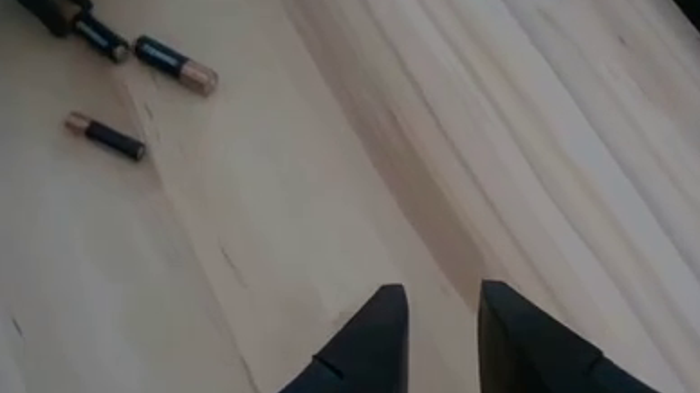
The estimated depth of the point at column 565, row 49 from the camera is 39.7 cm.
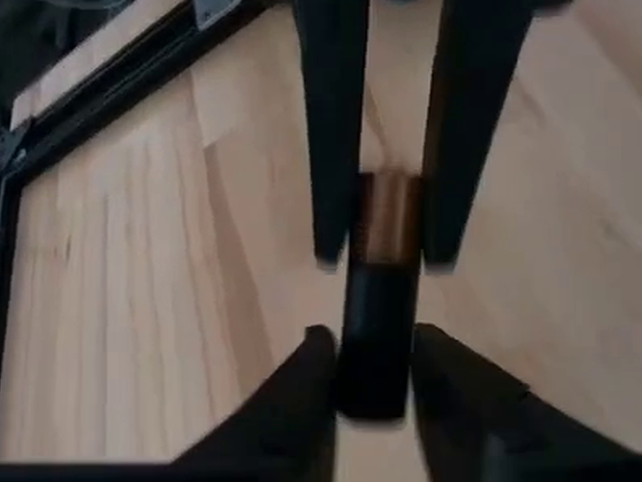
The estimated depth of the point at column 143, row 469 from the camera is 3.5 cm.
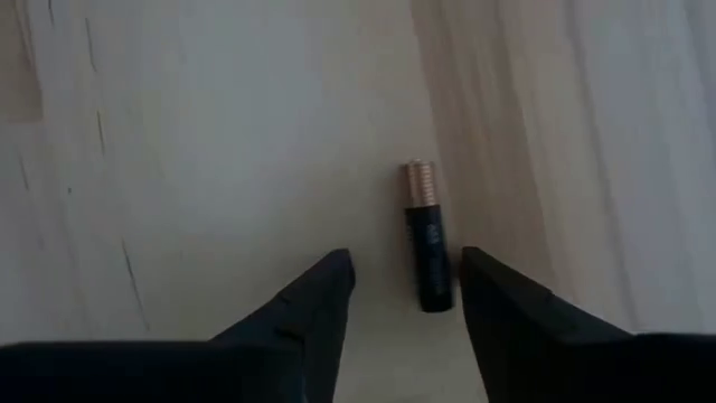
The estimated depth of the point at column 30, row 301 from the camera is 10.0 cm.
